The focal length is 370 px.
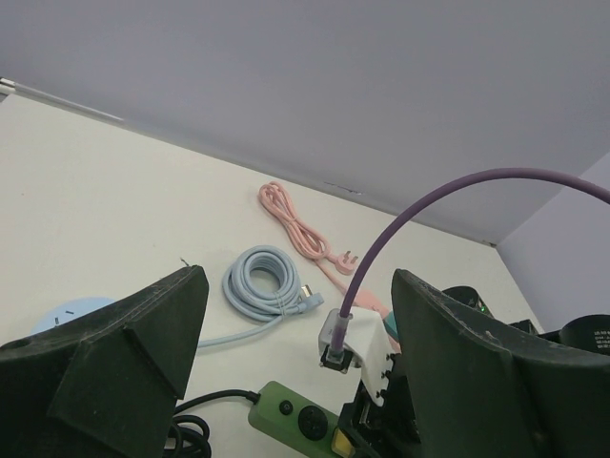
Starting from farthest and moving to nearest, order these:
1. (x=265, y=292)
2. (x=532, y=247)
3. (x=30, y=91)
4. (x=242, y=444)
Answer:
(x=532, y=247) → (x=30, y=91) → (x=265, y=292) → (x=242, y=444)

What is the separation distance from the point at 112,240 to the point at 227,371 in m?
0.230

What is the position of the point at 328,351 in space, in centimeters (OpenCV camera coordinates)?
(1.6, 9.7, 30.4)

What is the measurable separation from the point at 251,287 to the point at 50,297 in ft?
0.742

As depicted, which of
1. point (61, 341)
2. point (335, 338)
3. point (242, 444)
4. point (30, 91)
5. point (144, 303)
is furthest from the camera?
point (30, 91)

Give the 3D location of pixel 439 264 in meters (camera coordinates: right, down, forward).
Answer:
(0.288, 0.071, 0.821)

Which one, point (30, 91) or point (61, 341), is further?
point (30, 91)

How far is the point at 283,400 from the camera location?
420mm

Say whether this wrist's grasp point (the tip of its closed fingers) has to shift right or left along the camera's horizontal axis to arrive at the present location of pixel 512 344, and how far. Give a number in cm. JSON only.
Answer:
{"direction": "right", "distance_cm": 4.5}

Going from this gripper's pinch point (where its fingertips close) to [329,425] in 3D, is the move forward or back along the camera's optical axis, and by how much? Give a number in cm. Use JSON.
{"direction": "forward", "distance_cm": 27.4}

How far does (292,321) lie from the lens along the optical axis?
0.535m

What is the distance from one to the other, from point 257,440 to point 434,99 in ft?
2.107

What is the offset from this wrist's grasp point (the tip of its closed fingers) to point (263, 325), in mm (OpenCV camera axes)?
(-54, 104, 334)

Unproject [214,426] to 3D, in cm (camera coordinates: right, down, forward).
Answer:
(-10.1, 20.6, 39.5)

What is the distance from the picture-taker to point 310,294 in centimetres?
55.6

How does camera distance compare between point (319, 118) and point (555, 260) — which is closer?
point (319, 118)

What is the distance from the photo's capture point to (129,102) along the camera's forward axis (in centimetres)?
66.0

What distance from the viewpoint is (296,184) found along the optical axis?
30.53 inches

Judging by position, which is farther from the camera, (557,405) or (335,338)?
(335,338)

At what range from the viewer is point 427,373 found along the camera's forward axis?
0.332 ft

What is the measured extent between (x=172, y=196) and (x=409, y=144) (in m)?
0.484

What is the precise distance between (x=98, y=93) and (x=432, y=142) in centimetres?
64.5

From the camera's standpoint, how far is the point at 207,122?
0.704 metres

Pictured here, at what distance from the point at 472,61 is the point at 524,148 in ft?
0.885

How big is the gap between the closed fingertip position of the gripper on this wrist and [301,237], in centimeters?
49.5

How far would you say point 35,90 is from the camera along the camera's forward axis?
62.1 cm

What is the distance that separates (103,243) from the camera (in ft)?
1.584
